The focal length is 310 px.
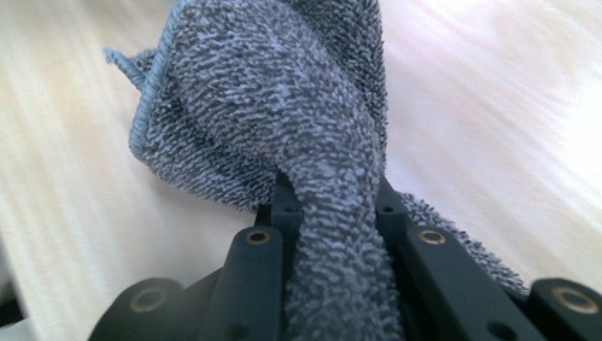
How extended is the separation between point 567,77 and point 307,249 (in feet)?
0.545

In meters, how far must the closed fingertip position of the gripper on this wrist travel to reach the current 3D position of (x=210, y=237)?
0.048

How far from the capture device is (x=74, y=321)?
107 mm

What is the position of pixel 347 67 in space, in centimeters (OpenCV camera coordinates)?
(1.5, -3.3, 9.8)

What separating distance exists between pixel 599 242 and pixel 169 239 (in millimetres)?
166

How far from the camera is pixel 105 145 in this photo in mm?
135

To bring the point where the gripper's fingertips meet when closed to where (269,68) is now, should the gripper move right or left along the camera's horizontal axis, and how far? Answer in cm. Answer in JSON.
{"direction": "left", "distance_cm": 1.7}

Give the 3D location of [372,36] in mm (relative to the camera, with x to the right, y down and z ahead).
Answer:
(23, -42, 97)

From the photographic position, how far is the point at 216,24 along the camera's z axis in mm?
85

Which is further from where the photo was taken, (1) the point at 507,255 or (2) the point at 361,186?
(1) the point at 507,255

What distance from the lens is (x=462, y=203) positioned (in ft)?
0.408

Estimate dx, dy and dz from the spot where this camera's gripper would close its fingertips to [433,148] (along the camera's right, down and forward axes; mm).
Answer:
(49, -16, 22)

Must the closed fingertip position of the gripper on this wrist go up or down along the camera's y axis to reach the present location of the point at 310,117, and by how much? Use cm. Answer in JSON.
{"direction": "up", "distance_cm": 2.1}

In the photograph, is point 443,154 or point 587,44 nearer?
point 443,154

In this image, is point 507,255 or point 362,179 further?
point 507,255

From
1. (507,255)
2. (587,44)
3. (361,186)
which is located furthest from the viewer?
(587,44)

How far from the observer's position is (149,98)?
0.307 ft

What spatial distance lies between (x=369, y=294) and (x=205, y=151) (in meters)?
0.065

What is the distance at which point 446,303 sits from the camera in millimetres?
50

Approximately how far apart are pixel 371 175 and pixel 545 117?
114 millimetres

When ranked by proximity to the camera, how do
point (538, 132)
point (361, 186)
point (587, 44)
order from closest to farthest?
point (361, 186)
point (538, 132)
point (587, 44)

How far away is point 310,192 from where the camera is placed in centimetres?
7.8

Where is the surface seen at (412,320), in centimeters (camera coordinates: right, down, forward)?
(2.3, 3.1, 6.2)

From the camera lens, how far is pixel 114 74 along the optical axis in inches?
5.92

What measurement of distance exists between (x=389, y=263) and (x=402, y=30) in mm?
135

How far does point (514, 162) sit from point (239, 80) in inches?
4.75

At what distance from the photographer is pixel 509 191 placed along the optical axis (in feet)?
0.416
